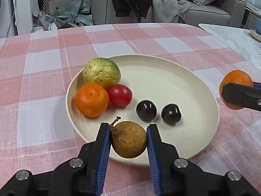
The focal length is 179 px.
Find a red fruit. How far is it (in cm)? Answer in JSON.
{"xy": [119, 95], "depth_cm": 25.6}
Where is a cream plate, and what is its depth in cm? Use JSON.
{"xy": [179, 86], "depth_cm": 32.0}
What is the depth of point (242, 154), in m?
0.22
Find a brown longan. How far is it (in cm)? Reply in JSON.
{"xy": [129, 139], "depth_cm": 11.3}
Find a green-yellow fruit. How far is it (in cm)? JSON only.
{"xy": [101, 72], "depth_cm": 25.9}
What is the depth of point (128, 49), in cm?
43.3
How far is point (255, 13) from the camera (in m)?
1.22
